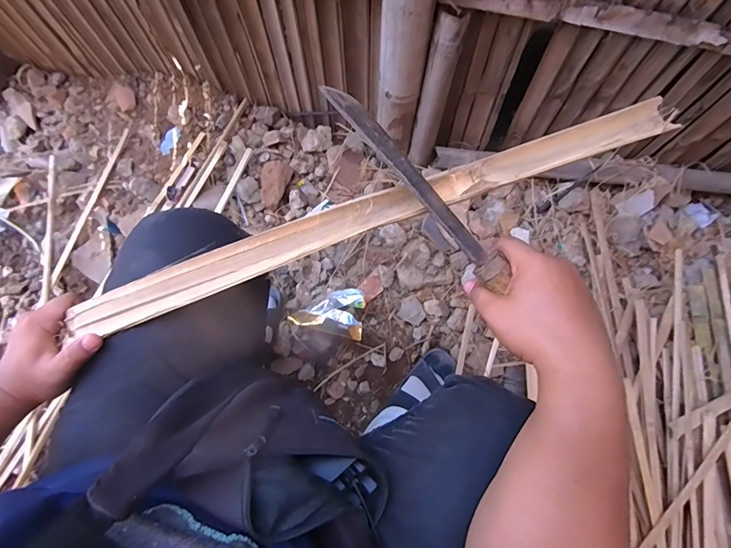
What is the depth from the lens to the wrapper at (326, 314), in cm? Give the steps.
Edges: (287, 317), (361, 336)
Actual span across the view: about 15.2 cm
Span in the image = sqrt((361 - 287)^2 + (336 - 317)^2) = 76 px
Focal length: about 380 px
Depth = focal length * actual span / span in the image = 380 * 15.2 / 76 = 76.0 cm
